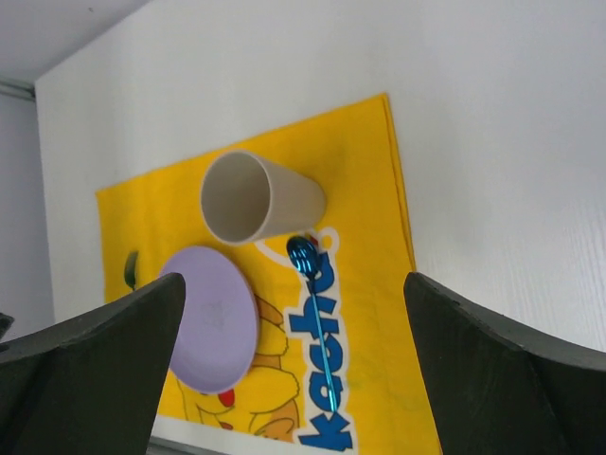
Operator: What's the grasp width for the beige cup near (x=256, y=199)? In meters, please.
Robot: 0.077 meters.
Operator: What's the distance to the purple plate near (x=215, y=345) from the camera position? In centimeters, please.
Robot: 52.1 centimeters.
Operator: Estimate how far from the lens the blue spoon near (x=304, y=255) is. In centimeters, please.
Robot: 43.0 centimeters.
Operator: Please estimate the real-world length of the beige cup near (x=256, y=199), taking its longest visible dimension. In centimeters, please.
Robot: 12.0 centimeters.
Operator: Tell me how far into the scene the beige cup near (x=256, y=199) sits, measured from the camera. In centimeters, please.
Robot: 41.2 centimeters.
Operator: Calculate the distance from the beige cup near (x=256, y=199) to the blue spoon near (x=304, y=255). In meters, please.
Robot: 0.085 meters.
